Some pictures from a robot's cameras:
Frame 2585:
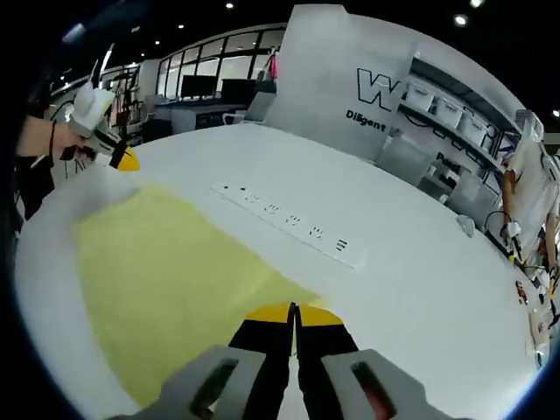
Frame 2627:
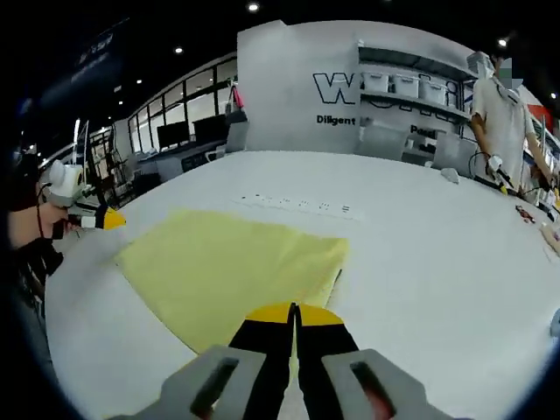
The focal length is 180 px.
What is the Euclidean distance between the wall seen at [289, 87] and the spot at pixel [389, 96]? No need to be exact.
Just about 138 centimeters.

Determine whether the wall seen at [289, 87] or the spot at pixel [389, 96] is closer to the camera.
Should be the spot at pixel [389, 96].

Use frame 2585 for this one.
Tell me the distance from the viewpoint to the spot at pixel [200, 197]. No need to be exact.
Its depth is about 29 centimeters.

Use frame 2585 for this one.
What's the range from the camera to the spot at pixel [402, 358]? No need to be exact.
Depth: 13 centimeters.

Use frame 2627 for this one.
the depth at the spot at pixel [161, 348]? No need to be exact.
The camera is 12 centimeters from the spot at pixel [161, 348].

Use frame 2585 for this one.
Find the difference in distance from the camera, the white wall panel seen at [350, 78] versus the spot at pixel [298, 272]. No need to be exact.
The gap is 153 centimeters.

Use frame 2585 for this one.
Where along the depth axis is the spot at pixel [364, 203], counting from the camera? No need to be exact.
Maybe 40 centimeters.

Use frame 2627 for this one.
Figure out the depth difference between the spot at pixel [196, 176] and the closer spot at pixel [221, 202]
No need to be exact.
It's 23 centimeters deeper.

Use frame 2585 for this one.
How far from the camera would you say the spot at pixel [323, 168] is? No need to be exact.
Its depth is about 52 centimeters.

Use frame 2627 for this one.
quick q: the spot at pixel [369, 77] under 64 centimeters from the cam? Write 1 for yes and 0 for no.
0

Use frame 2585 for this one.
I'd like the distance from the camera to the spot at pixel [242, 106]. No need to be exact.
Somewhere near 203 centimeters.

